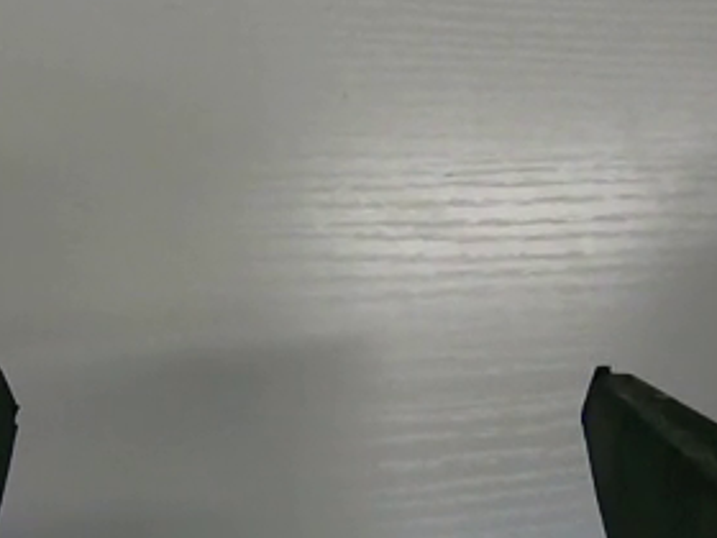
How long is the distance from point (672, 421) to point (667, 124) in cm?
14.1

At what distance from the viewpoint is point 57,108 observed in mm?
218

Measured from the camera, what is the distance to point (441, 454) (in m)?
0.236

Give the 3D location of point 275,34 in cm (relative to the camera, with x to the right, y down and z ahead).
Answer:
(-1.9, -5.3, 22.7)

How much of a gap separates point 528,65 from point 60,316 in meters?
0.123

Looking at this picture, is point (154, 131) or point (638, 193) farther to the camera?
point (638, 193)

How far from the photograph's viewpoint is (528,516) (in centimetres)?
24.1

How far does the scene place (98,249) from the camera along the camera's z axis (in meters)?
0.221

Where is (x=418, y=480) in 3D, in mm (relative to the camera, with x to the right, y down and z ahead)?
(14, 49, 235)

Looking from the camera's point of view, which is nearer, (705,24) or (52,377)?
(52,377)

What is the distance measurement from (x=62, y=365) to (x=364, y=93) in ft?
0.300

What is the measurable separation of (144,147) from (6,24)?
3.9cm

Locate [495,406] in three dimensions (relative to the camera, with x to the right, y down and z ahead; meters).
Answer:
(0.032, 0.032, 0.238)

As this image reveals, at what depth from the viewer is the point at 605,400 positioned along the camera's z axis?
0.478 ft

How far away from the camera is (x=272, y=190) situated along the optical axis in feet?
0.747

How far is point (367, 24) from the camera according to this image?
231 millimetres

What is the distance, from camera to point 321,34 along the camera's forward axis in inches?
9.02

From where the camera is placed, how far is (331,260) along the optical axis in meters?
0.231

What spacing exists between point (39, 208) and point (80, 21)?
42mm

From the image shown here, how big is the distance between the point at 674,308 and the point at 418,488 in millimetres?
77
